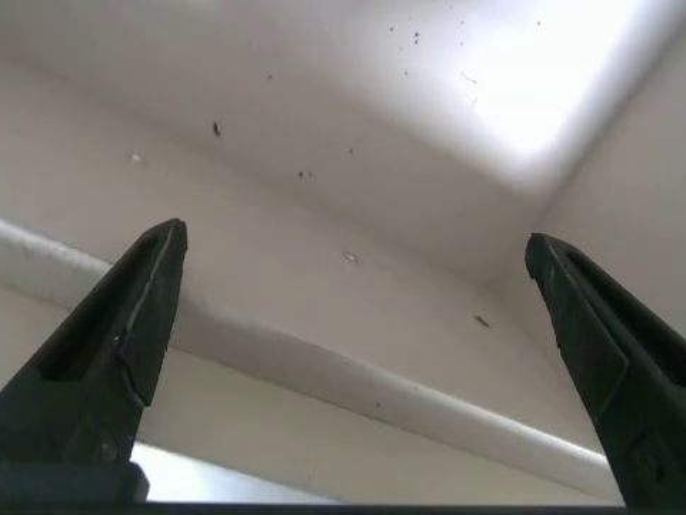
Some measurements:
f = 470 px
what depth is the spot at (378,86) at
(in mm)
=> 238
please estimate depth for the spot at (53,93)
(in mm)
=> 200
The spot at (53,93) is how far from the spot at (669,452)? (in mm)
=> 242
